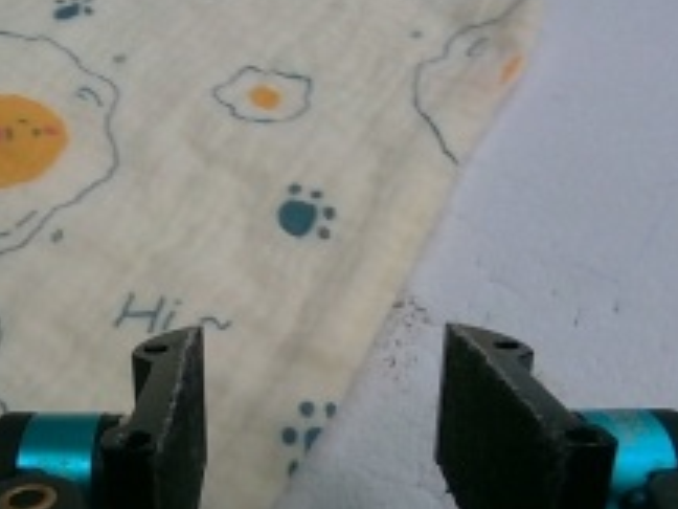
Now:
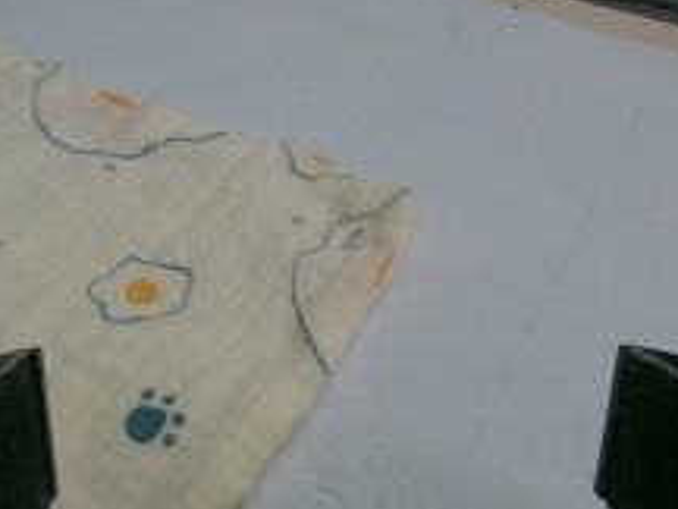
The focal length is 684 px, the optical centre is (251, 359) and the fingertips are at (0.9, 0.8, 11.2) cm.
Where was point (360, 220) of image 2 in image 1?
[482, 28]
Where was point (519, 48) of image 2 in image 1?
out of view
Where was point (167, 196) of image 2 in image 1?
[280, 12]
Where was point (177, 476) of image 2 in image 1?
[338, 264]
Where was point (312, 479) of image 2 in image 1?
[483, 272]
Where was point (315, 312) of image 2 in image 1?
[440, 113]
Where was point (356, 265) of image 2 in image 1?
[480, 69]
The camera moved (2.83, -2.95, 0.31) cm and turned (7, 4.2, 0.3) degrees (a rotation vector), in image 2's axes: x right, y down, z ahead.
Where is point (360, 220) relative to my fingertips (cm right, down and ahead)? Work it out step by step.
Same point in image 1: (482, 28)
Lens distortion: small
Corrected for the turn = (482, 28) rotated by (-7, -4.2, -0.3) degrees = (416, 131)
Parallax in y = 131 − 220 = -89 px
Pixels from centre = 131 − 359 = -228 px
Depth = (focal length × move down − pixels from centre × move ahead) / parallax = (684 × (-2.95) − (-228) × 0.31) / (-89) = (-2017.8 − (-70.68)) / (-89) = -1947.12 / (-89) = 21.9 cm
Right of the camera = (x − centre x) × depth / focal length = (360 − 251) × 21.9 / 684 = 3.5 cm
Down from the camera = (y − centre y) × depth / focal length = (220 − 359) × 21.9 / 684 = -4.5 cm
From the fingertips = (right, down, depth) − fingertips = (3.5, -4.5, 21.9) − (0.9, 0.8, 11.2) = (2.6, -5.3, 10.7) cm
Between the fingers? no
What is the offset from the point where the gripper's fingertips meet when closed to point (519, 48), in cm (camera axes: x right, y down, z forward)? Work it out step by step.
Same point in image 1: out of view, so can't triangulate
Estimated depth ≈ 28.8 cm
Right of the camera ≈ 11.4 cm
Down from the camera ≈ -13.2 cm
From the fingertips = (right, down, depth) − fingertips = (11.4, -13.2, 28.8) − (0.9, 0.8, 11.2) = (10.5, -14.0, 17.6) cm
Between the fingers? no
